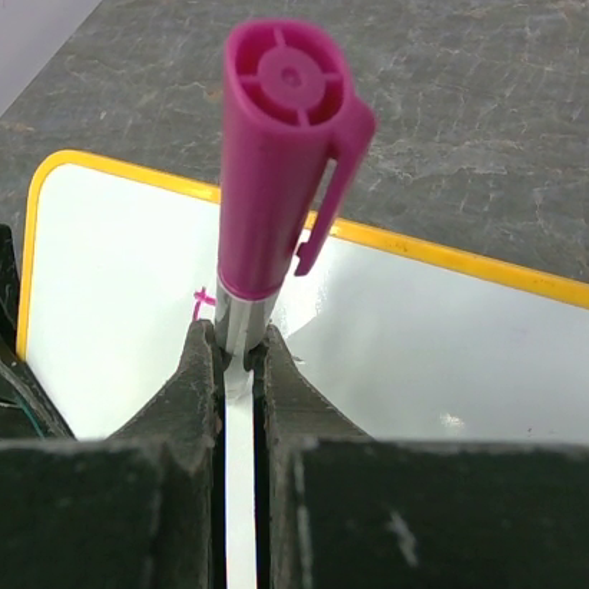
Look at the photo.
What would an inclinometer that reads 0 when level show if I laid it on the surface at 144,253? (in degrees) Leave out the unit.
34
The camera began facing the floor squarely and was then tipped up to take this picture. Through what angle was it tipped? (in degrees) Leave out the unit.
31
